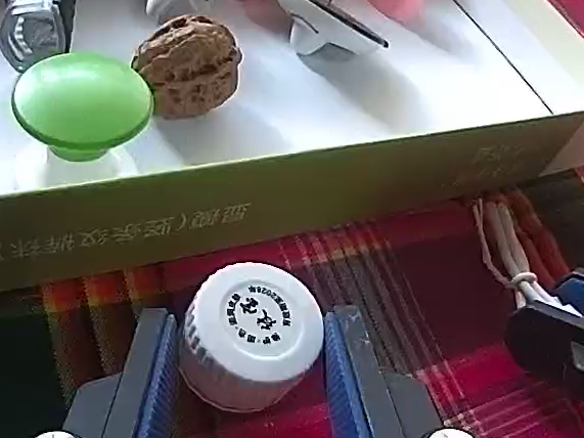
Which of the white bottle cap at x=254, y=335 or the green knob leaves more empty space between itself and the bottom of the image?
The green knob.
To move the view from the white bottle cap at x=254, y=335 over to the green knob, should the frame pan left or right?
Left.
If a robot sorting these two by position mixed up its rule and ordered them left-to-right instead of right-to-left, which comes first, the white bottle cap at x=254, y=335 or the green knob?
The green knob.
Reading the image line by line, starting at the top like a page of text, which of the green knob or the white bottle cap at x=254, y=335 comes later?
The white bottle cap.
